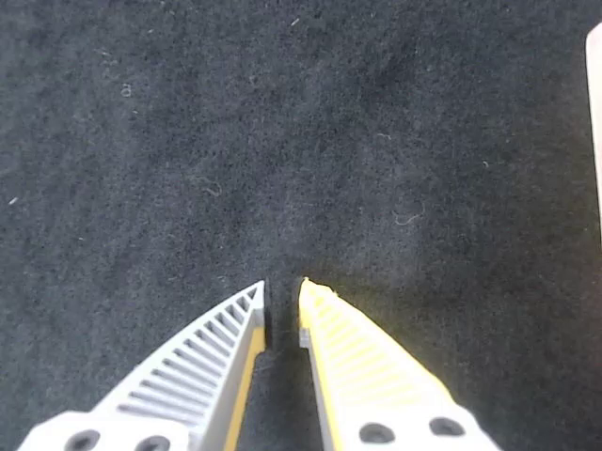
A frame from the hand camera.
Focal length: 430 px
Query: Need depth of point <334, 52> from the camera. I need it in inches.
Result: 5.9
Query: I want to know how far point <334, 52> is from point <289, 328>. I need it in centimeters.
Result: 9.6
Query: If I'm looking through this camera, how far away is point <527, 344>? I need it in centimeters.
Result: 13.4
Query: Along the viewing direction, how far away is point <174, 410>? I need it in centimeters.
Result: 7.5
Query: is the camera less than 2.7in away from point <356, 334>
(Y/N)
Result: N.
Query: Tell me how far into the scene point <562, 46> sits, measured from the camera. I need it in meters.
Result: 0.146
